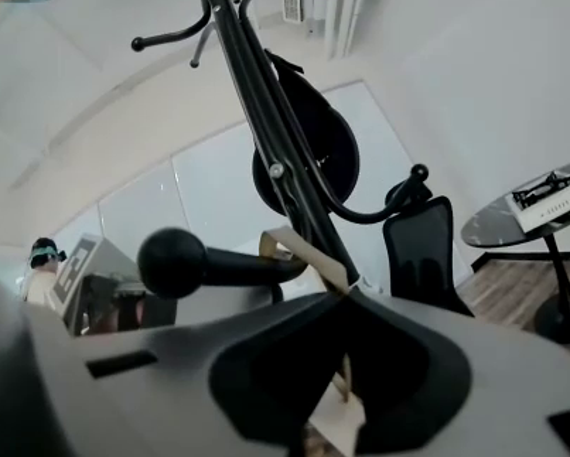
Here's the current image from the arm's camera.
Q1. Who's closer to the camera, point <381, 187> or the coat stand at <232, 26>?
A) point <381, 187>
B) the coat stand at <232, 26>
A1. B

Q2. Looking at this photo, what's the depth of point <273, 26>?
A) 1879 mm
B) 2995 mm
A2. A

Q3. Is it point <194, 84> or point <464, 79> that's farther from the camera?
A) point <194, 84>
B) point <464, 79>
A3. A

